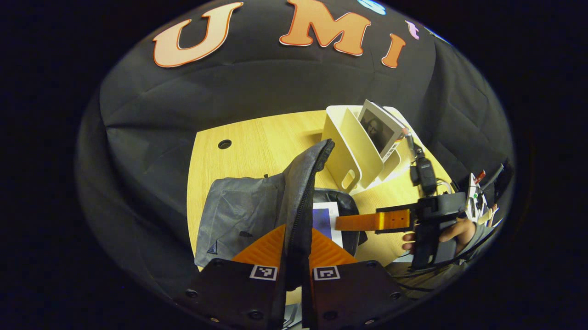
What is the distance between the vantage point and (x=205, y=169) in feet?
1.47

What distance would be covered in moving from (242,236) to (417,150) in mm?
459

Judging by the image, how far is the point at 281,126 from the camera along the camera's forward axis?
0.61 metres

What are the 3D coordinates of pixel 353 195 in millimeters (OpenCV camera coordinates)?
(190, 99, 433)

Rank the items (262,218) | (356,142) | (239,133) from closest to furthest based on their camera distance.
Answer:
(262,218) < (356,142) < (239,133)

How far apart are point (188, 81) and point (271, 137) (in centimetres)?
42.8

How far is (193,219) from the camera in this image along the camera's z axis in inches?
12.89

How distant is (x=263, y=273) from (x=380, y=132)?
1.414 ft

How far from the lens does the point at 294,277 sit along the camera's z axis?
6.7 centimetres

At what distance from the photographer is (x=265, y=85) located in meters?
0.48

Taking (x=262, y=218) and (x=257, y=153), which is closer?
(x=262, y=218)

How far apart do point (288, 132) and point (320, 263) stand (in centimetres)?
55.9

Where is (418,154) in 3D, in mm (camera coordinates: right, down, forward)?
(279, -34, 239)

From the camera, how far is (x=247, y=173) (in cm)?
45.0

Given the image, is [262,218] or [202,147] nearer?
[262,218]

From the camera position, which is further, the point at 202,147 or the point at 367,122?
the point at 202,147

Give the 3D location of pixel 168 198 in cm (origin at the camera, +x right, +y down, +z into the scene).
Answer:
(-63.6, 17.8, 53.6)

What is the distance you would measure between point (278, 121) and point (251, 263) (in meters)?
0.63

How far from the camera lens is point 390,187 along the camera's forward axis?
0.45 m

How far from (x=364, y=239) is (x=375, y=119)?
0.39 metres

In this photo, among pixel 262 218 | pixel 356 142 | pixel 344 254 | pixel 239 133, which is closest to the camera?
pixel 344 254

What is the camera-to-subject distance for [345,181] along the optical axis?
42.2 cm

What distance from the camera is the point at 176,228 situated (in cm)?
46.6
